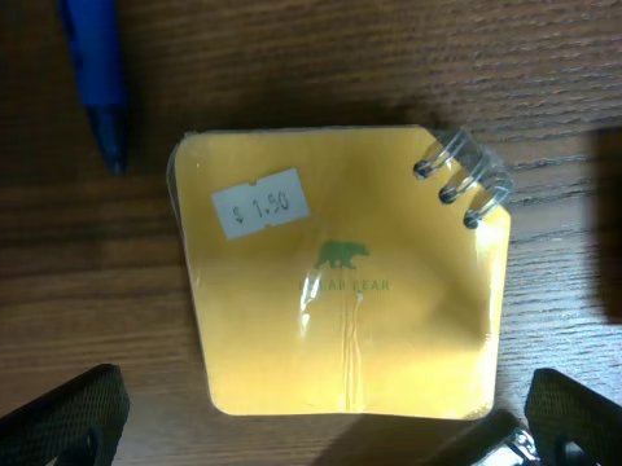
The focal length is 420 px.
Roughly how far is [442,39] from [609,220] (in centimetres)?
6.6

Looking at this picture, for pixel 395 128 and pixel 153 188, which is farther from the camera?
pixel 153 188

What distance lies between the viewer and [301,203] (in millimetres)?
101

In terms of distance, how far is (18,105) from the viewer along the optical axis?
117 mm

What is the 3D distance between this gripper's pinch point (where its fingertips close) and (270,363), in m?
0.026

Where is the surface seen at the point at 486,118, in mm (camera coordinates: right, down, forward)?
(45, -30, 106)

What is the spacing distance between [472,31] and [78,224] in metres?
0.120

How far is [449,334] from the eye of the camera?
10.8cm

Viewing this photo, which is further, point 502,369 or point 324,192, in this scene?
point 502,369

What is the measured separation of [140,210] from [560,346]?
0.130 m

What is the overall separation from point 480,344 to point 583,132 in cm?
6.1

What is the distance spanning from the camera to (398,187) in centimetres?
9.9

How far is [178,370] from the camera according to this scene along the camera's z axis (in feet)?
0.450

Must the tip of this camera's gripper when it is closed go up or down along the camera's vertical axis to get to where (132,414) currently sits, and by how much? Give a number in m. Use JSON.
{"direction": "down", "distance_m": 0.027}

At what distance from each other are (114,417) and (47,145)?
7.6 cm

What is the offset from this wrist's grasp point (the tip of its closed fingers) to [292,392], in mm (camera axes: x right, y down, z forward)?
(-9, 10, 23)

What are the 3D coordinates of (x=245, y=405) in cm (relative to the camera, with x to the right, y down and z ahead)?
(-1.9, 5.0, 12.2)

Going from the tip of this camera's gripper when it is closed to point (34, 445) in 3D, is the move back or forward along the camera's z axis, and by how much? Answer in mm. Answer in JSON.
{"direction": "back", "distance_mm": 26}

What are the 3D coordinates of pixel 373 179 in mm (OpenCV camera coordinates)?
(15, -13, 99)

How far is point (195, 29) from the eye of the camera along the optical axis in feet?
0.351

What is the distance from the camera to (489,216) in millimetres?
98

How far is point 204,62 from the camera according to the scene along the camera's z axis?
10.9 centimetres

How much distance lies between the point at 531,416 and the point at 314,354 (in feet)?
0.178

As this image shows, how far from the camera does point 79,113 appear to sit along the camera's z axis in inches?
4.56

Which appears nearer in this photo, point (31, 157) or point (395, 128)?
point (395, 128)
